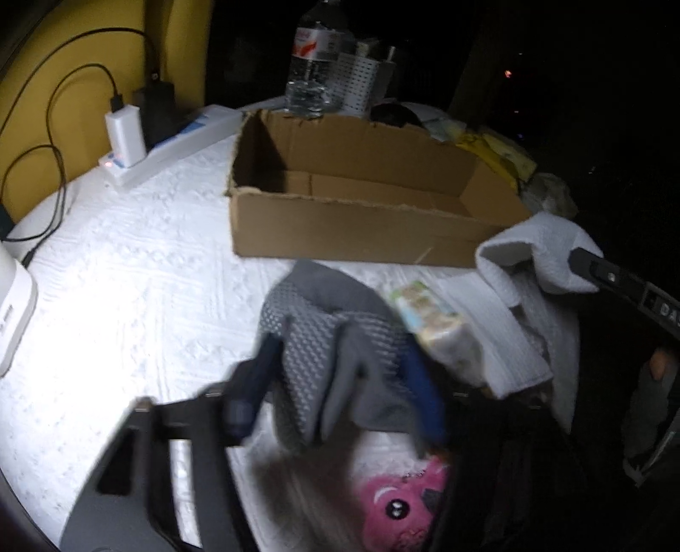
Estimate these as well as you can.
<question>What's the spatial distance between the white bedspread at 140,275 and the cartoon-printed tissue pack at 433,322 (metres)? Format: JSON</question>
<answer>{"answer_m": 0.191}</answer>
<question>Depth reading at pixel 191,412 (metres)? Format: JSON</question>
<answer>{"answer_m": 0.062}</answer>
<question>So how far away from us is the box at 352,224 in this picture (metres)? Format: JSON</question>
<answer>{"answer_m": 0.157}</answer>
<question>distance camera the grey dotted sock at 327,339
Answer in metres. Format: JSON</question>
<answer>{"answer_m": 0.100}</answer>
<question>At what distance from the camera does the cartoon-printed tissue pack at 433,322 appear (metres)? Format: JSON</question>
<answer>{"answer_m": 0.111}</answer>
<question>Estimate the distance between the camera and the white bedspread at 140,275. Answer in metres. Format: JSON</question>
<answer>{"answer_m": 0.149}</answer>
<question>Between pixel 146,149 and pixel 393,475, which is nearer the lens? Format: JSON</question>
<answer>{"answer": "pixel 393,475"}</answer>
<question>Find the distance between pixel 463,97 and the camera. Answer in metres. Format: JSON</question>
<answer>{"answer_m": 0.627}</answer>
